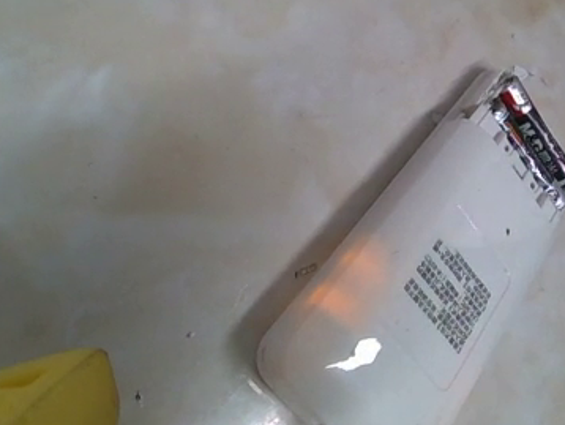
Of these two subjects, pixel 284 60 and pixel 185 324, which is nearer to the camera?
pixel 185 324

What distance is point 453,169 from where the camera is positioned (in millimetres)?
173

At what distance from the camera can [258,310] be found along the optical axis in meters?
0.159

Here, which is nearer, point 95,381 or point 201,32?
point 95,381

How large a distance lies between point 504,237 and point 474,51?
0.229ft

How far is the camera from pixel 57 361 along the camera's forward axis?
0.092m

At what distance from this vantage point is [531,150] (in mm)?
193

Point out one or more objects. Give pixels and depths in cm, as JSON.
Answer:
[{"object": "white remote control", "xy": [414, 318], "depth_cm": 15.9}]

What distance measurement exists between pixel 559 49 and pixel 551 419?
137 millimetres

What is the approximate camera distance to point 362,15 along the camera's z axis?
0.606 feet

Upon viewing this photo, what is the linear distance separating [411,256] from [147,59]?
8.2 centimetres

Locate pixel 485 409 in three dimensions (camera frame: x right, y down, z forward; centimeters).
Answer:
(6.3, 6.1, 19.1)

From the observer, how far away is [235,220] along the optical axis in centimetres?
15.8

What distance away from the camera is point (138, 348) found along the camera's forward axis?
144 mm

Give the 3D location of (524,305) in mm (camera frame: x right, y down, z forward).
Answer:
(81, 31, 204)

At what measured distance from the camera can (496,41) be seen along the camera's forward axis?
0.698 ft

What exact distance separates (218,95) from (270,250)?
0.042 metres
